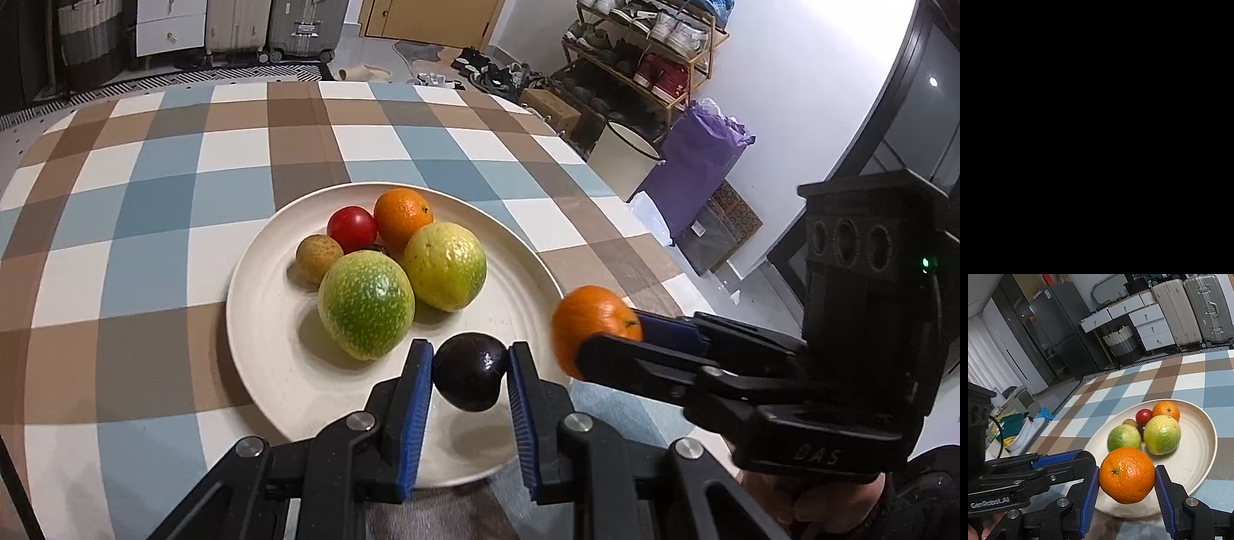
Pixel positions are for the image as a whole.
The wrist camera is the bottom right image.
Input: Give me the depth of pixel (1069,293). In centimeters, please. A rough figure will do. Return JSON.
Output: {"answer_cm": 195}
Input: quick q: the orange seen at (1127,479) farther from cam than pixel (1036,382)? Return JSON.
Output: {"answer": false}
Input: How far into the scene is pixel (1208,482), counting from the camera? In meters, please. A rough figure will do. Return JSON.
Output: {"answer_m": 0.15}
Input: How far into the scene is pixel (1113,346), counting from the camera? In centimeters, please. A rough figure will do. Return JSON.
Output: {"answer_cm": 195}
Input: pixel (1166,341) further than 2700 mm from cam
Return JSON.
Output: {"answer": false}
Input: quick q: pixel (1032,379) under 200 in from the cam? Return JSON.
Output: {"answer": true}
